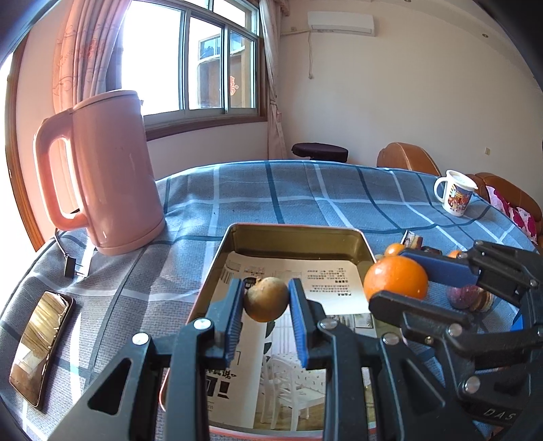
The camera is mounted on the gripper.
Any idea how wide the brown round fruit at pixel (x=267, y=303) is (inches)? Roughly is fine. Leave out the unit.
1
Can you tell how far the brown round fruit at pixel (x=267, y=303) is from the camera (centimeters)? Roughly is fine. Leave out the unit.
11
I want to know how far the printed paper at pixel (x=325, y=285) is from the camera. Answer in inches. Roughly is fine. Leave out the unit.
8
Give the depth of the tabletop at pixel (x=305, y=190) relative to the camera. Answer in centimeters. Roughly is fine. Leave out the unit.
39
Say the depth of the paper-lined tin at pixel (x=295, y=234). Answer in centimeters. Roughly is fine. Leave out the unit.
23
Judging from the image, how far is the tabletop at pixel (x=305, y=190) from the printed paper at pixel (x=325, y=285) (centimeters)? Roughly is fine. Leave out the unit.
23
